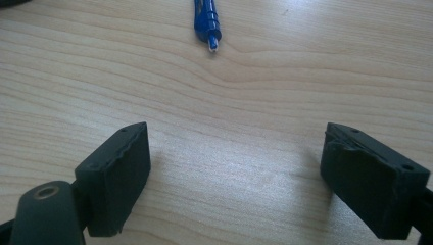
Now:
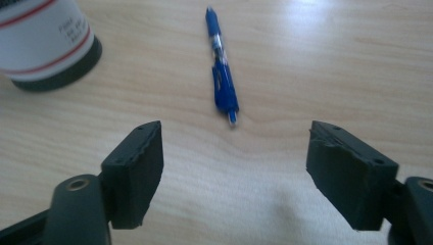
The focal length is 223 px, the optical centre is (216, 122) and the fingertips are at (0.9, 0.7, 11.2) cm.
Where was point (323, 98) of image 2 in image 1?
[316, 32]
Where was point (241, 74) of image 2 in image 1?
[226, 3]
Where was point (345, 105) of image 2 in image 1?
[339, 40]
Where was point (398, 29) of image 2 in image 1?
out of view
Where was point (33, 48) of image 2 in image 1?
out of view
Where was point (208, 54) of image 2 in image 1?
out of view
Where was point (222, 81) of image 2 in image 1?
[203, 4]
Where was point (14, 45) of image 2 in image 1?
out of view
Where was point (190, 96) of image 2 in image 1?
[167, 24]
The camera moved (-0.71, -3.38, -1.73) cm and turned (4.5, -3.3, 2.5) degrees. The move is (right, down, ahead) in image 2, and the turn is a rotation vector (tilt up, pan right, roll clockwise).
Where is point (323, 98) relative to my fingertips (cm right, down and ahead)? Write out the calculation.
In image 1: (316, 32)
Lens distortion: small
With the camera's turn undone = (316, 32) rotated by (-4.5, 3.3, -2.5) degrees = (325, 45)
Disparity in y = 45 - 98 = -53 px
Pixels from centre = 45 - 122 = -77 px
Depth = (focal length * move down - pixels from centre * move ahead) / disparity = (223 * (-3.38) - (-77) * (-1.73)) / (-53) = (-753.74 - 133.21) / (-53) = -886.95 / (-53) = 16.7 cm
Right of the camera = (x - centre x) * depth / focal length = (323 - 216) * 16.7 / 223 = 8.0 cm
Down from the camera = (y - centre y) * depth / focal length = (98 - 122) * 16.7 / 223 = -1.8 cm
From the fingertips = (right, down, depth) - fingertips = (8.0, -1.8, 16.7) - (0.9, 0.7, 11.2) = (7.1, -2.5, 5.5) cm
If I closed now, would that point be between the fingertips? no
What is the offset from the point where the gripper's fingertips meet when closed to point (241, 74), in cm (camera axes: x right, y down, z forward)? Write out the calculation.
In image 1: (226, 3)
Lens distortion: small
With the camera's turn undone = (226, 3) rotated by (-4.5, 3.3, -2.5) degrees = (234, 24)
Disparity in y = 24 - 74 = -50 px
Pixels from centre = 24 - 122 = -98 px
Depth = (focal length * move down - pixels from centre * move ahead) / disparity = (223 * (-3.38) - (-98) * (-1.73)) / (-50) = (-753.74 - 169.54) / (-50) = -923.28 / (-50) = 18.5 cm
Right of the camera = (x - centre x) * depth / focal length = (241 - 216) * 18.5 / 223 = 2.1 cm
Down from the camera = (y - centre y) * depth / focal length = (74 - 122) * 18.5 / 223 = -4.0 cm
From the fingertips = (right, down, depth) - fingertips = (2.1, -4.0, 18.5) - (0.9, 0.7, 11.2) = (1.2, -4.7, 7.3) cm
If I closed now, would that point be between the fingertips? no
